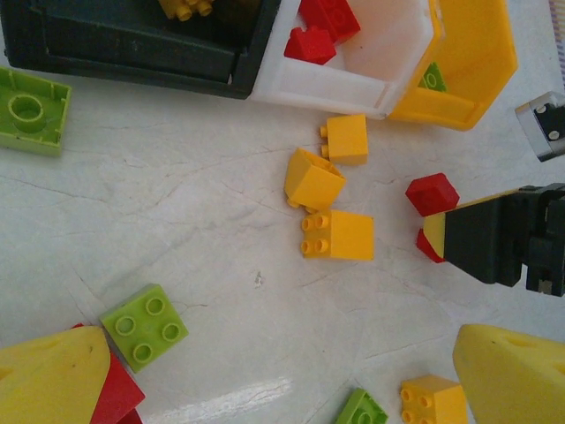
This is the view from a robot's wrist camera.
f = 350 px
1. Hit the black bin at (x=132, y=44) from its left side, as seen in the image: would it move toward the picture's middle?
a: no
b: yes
b
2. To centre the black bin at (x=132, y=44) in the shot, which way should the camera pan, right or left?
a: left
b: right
a
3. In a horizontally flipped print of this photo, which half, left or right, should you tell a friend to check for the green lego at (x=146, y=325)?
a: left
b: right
b
